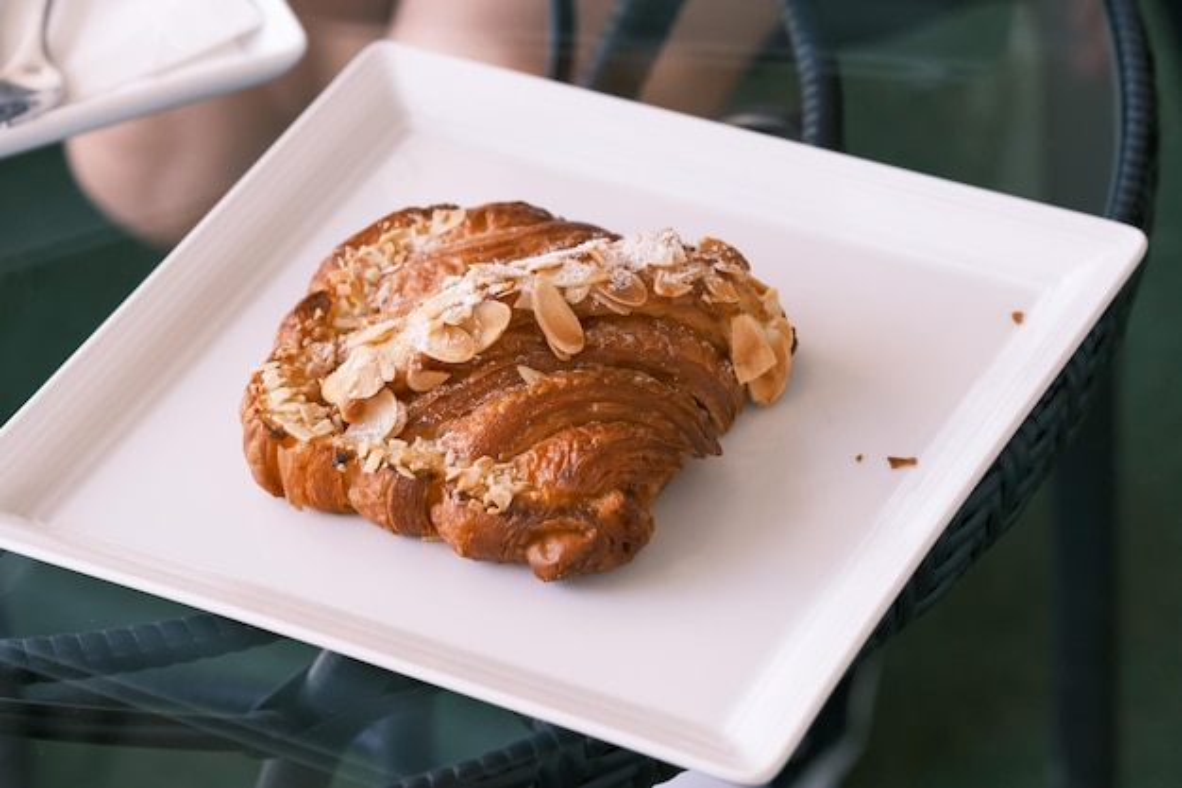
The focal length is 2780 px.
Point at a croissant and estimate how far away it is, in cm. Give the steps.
Position in the image: (512, 380)
Opposite edges: (240, 411), (792, 346)
Size in the image = √((792 - 240)² + (411 - 346)²) = 556 px
Physical size ≈ 13.5 cm
Distance from the camera = focal length × physical size / size in the image = 2780 × 13.5 / 556 = 67.5 cm
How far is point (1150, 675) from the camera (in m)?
0.793
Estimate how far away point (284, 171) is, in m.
0.776
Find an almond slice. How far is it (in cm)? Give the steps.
Position in the image: (780, 369)
Opposite edges: (763, 403), (786, 320)
Size in the image = √((786 - 763)² + (403 - 320)²) = 86 px
Physical size ≈ 2.2 cm
Distance from the camera = focal length × physical size / size in the image = 2780 × 2.2 / 86 = 71.1 cm
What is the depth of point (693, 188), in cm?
78.1
